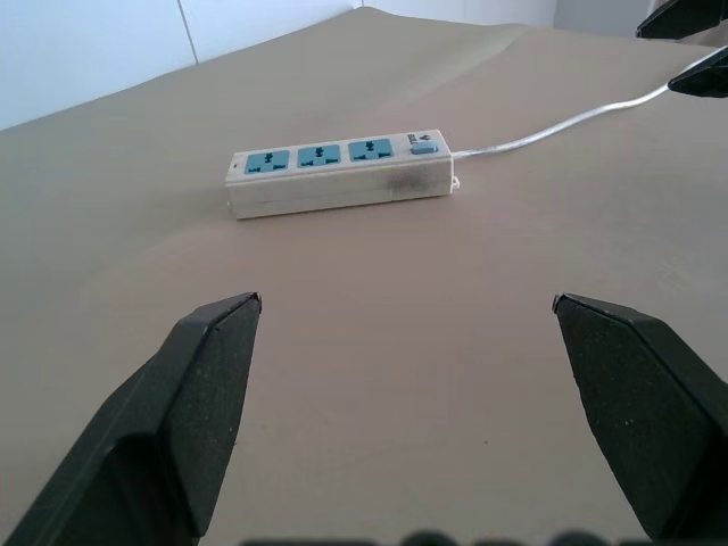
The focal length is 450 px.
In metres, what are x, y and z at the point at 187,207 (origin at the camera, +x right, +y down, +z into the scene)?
(-0.161, -0.060, 0.401)

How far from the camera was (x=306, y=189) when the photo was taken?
1.146 ft

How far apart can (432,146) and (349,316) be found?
0.16 metres

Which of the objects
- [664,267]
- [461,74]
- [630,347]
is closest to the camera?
[630,347]

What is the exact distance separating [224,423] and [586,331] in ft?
0.24

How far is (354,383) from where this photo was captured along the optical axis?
0.24 meters

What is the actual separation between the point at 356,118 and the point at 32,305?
14.28 inches

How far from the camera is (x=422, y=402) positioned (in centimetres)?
23.2

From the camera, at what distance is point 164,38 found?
648 mm

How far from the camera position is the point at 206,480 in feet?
0.23

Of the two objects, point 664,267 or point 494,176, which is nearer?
point 664,267

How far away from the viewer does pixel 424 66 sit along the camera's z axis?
0.63 meters

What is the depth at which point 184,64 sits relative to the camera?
2.254 ft

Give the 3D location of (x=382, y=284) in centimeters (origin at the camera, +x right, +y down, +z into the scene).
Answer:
(1.2, 0.8, 30.6)

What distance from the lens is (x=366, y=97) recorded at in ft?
1.83

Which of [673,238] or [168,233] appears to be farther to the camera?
[168,233]

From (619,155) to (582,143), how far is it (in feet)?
0.12

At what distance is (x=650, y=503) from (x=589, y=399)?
21 millimetres

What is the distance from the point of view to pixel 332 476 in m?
0.21

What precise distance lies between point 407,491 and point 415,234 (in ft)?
0.65

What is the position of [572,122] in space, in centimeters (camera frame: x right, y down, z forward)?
(21.4, -15.6, 45.7)

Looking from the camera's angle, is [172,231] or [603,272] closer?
[603,272]

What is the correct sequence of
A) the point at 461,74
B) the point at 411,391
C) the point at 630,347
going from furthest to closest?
1. the point at 461,74
2. the point at 411,391
3. the point at 630,347
